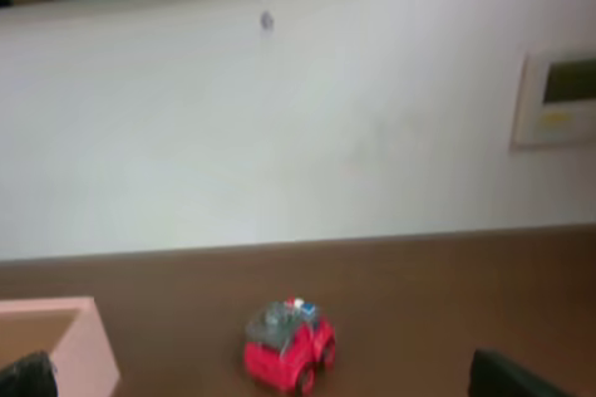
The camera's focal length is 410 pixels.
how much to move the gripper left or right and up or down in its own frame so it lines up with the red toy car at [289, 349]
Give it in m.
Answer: 0.033 to the right and 0.181 down
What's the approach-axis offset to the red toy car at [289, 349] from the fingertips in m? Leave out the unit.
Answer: 0.213
